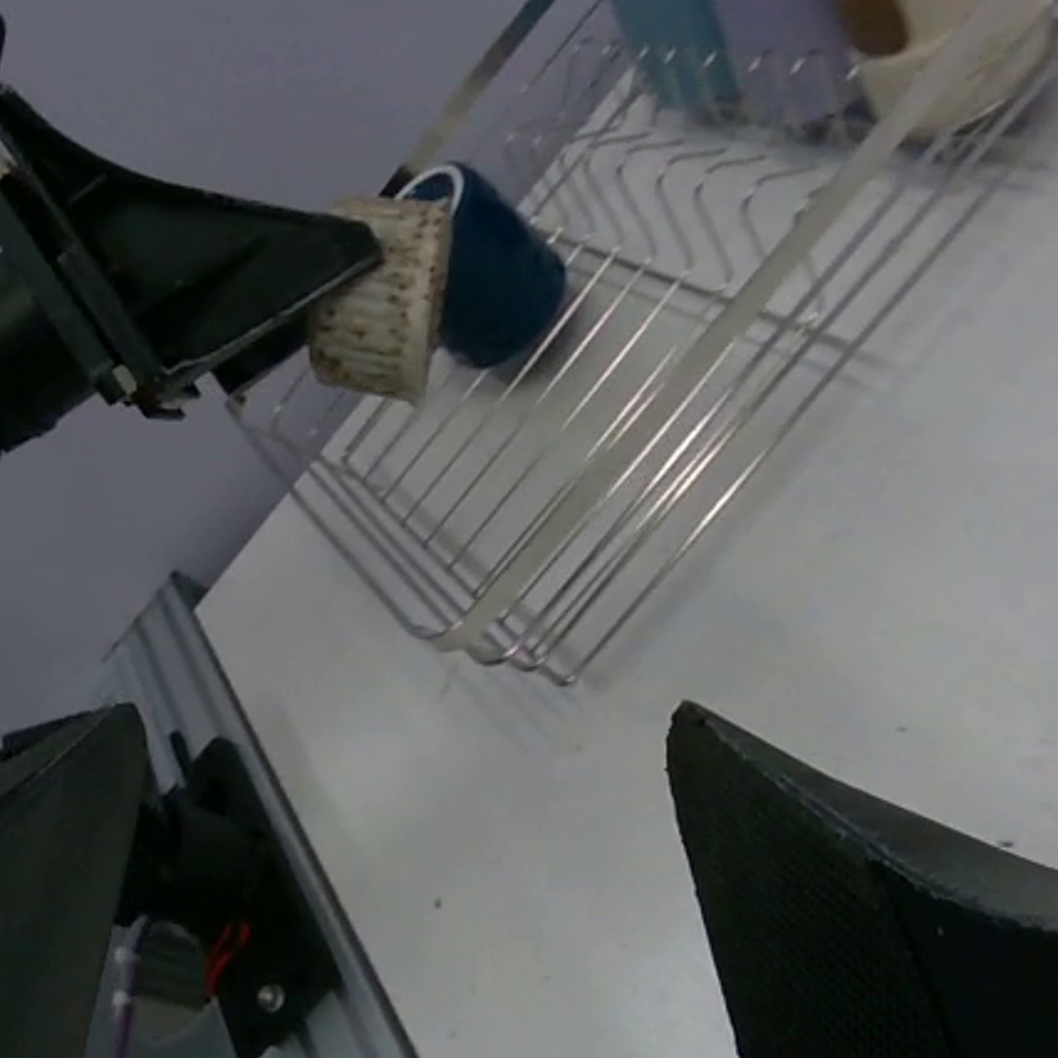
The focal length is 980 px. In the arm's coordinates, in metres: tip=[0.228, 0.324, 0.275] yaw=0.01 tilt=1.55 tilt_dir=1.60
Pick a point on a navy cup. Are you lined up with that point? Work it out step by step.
Navy cup: at (494, 263)
Spot straight below the gripper: (946, 1036)
Gap right in the image ≈ -0.082 m
Gap up in the image ≈ 0.393 m
Image right, in the arm's axes = (cos(yaw), sin(yaw)) = (cos(0.01), sin(0.01)) = (1.000, 0.010)
Image up, in the arm's axes = (-sin(yaw), cos(yaw)) = (-0.010, 1.000)
Move = gap right × image right + gap up × image up = -0.082 × (1.000, 0.010) + 0.393 × (-0.010, 1.000) = (-0.086, 0.392) m
Target = tip + move = (0.228, 0.324) + (-0.086, 0.392) = (0.142, 0.716) m
Length of the move = √((-0.086)² + 0.392²) = 0.401 m
Lined up (within 0.02 m)? 0.401 ≥ 0.02, so no
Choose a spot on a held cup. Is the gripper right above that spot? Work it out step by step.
Held cup: at (385, 296)
Spot straight below the gripper: (946, 1036)
Gap right in the image ≈ -0.043 m
Gap up in the image ≈ 0.190 m
Image right, in the arm's axes = (cos(yaw), sin(yaw)) = (cos(0.01), sin(0.01)) = (1.000, 0.010)
Image up, in the arm's axes = (-sin(yaw), cos(yaw)) = (-0.010, 1.000)
Move = gap right × image right + gap up × image up = -0.043 × (1.000, 0.010) + 0.190 × (-0.010, 1.000) = (-0.045, 0.190) m
Target = tip + move = (0.228, 0.324) + (-0.045, 0.190) = (0.183, 0.514) m
Length of the move = √((-0.045)² + 0.190²) = 0.195 m
Lined up (within 0.02 m)? 0.195 ≥ 0.02, so no
